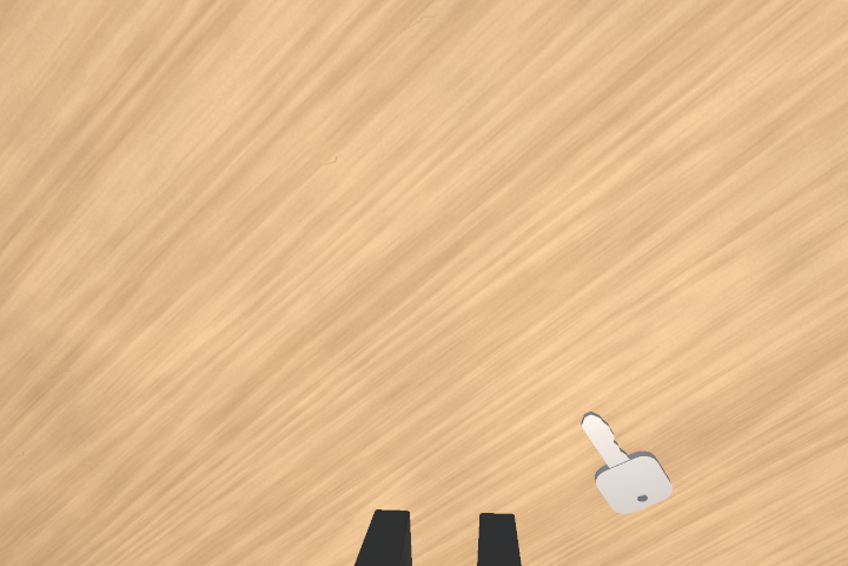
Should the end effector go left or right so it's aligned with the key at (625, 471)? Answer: Right.
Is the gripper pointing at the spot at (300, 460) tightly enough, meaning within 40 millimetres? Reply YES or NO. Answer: NO.
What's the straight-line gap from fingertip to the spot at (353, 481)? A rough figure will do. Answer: Around 101 millimetres.
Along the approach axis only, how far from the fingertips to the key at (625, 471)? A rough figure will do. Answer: Around 72 millimetres.
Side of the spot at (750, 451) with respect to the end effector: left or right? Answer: Right.
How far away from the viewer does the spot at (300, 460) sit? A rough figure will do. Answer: Around 223 millimetres.
